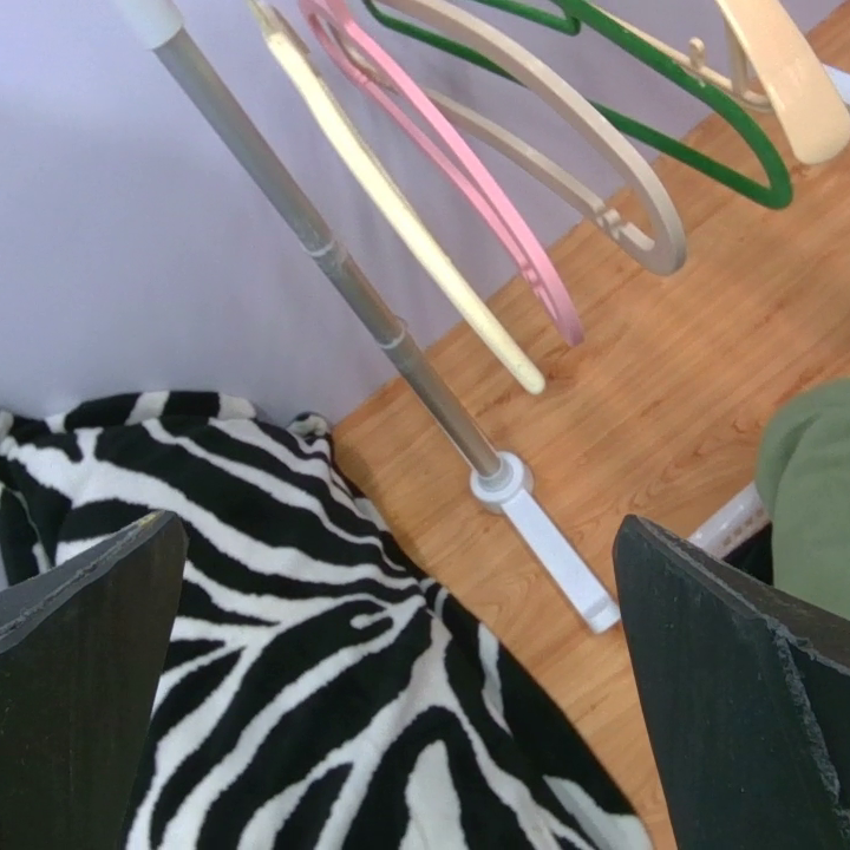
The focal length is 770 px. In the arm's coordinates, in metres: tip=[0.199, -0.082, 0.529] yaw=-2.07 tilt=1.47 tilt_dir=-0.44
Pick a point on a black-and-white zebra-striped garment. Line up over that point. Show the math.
Black-and-white zebra-striped garment: pixel (359, 730)
Where the gripper would land: (782, 823)
Error right in the picture ~ -0.238 m
Error up in the picture ~ 0.054 m
Picture right, in the arm's axes = (cos(yaw), sin(yaw)) = (cos(-2.07), sin(-2.07)) = (-0.479, -0.878)
Picture up, in the arm's axes = (-sin(yaw), cos(yaw)) = (0.878, -0.479)
Move = error right * picture right + error up * picture up = -0.238 * (-0.479, -0.878) + 0.054 * (0.878, -0.479) = (0.161, 0.183) m
New position = tip + move = (0.199, -0.082) + (0.161, 0.183) = (0.360, 0.101) m
Length of the move = sqrt(0.161**2 + 0.183**2) = 0.244 m
Lined up to begin with (within 0.02 m)? 0.244 >= 0.02, so no
